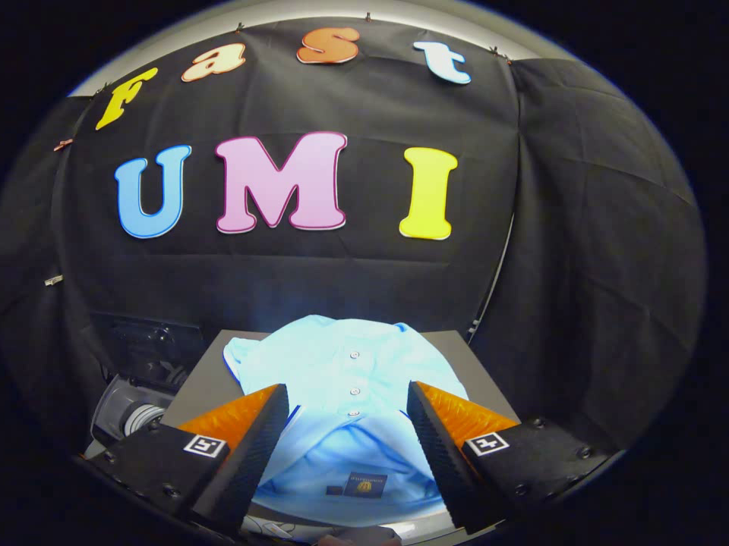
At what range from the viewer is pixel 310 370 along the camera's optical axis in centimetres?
21.3

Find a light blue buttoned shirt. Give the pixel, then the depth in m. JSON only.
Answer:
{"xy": [345, 379], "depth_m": 0.199}

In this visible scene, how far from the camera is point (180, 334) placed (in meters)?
0.352

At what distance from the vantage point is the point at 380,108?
0.561m

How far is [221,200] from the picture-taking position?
1.895ft

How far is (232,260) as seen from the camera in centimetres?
63.1

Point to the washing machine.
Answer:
[135, 394]

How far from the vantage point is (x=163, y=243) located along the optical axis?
56.8cm

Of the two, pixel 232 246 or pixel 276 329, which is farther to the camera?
pixel 276 329

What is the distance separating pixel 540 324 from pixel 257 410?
32.49 inches

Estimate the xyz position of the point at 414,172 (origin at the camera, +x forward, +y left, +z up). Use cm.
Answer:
(64.5, -14.6, 32.8)

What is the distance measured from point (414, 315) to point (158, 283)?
862 millimetres

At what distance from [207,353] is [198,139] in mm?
674

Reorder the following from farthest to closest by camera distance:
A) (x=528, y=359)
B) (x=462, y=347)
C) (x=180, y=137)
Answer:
(x=528, y=359) > (x=180, y=137) > (x=462, y=347)

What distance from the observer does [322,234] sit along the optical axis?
66.1cm

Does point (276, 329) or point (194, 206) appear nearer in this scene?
point (194, 206)

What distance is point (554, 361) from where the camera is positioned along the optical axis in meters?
0.552

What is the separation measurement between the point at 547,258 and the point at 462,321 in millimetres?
411

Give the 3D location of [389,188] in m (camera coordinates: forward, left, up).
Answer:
(0.651, -0.072, 0.269)
